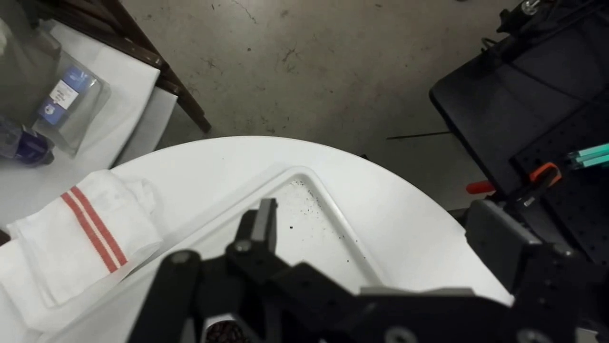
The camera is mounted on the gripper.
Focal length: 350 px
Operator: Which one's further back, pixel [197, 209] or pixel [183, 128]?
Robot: pixel [183, 128]
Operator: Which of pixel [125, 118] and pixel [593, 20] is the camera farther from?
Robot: pixel [125, 118]
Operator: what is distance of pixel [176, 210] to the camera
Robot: approximately 0.534 m
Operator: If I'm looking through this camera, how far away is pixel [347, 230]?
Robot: approximately 0.516 m
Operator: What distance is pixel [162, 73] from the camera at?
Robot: approximately 0.803 m
